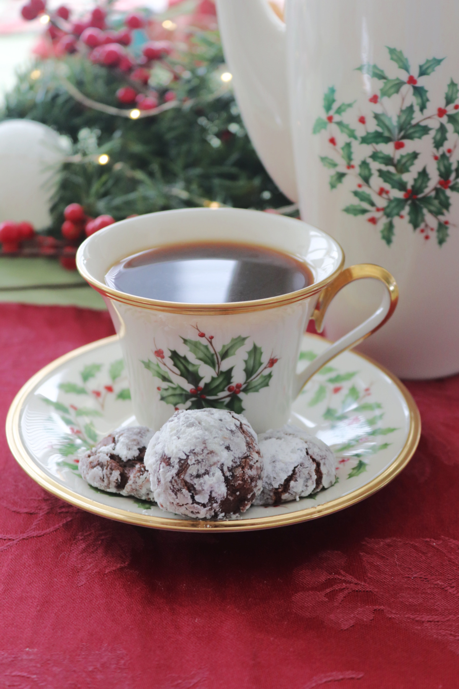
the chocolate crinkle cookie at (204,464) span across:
3.5 cm
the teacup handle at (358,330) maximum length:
5.7 cm
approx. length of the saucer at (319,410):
15.2 cm
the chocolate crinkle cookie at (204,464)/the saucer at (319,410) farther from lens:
the saucer
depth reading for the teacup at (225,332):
31.0 cm
